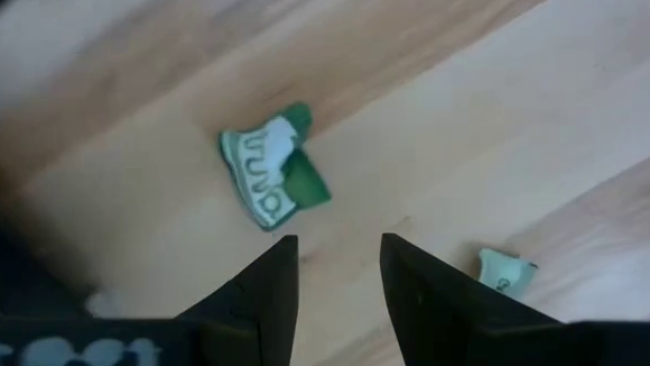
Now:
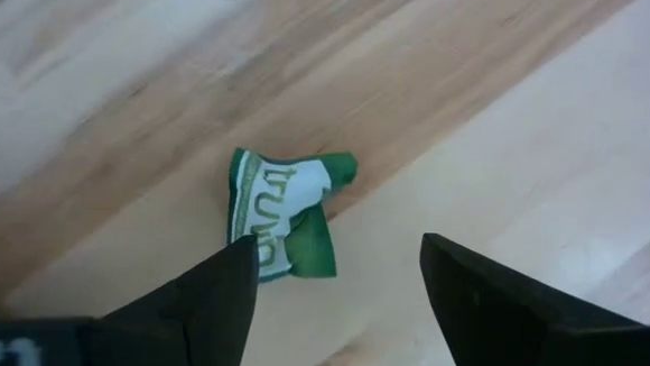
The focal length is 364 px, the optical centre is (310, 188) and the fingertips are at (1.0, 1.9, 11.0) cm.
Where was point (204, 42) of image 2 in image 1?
out of view
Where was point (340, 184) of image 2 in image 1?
[304, 127]
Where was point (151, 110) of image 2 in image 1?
[149, 35]
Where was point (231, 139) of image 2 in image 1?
[215, 70]
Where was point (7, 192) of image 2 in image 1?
[23, 98]
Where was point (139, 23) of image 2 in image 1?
out of view
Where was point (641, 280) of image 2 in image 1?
[570, 226]
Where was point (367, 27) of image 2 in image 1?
out of view
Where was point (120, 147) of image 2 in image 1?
[122, 65]
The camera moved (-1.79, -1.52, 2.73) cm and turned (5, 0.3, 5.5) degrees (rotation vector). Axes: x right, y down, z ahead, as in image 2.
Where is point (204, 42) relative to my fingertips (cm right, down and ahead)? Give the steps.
In image 1: out of view, so can't triangulate
Depth by eye ≈ 12.7 cm
Right of the camera = (x - centre x) * depth / focal length = (204 - 310) * 12.7 / 364 = -3.7 cm
Down from the camera = (y - centre y) * depth / focal length = (42 - 188) * 12.7 / 364 = -5.1 cm
From the fingertips = (right, down, depth) - fingertips = (-3.7, -5.1, 12.7) - (1.0, 1.9, 11.0) = (-4.7, -7.0, 1.7) cm
Between the fingers? no
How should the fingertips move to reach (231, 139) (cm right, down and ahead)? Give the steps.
In image 1: (215, 70)
Lens distortion: small
With the camera's turn undone = (215, 70) rotated by (-5, -0.3, -5.5) degrees = (206, 113)
Disparity in y = 113 - 139 = -26 px
Pixels from centre = 113 - 188 = -75 px
Depth = (focal length * move down - pixels from centre * move ahead) / disparity = (364 * (-1.52) - (-75) * 2.73) / (-26) = (-553.28 - (-204.75)) / (-26) = -348.53 / (-26) = 13.4 cm
Right of the camera = (x - centre x) * depth / focal length = (231 - 310) * 13.4 / 364 = -2.9 cm
Down from the camera = (y - centre y) * depth / focal length = (139 - 188) * 13.4 / 364 = -1.8 cm
From the fingertips = (right, down, depth) - fingertips = (-2.9, -1.8, 13.4) - (1.0, 1.9, 11.0) = (-3.9, -3.7, 2.4) cm
Between the fingers? no
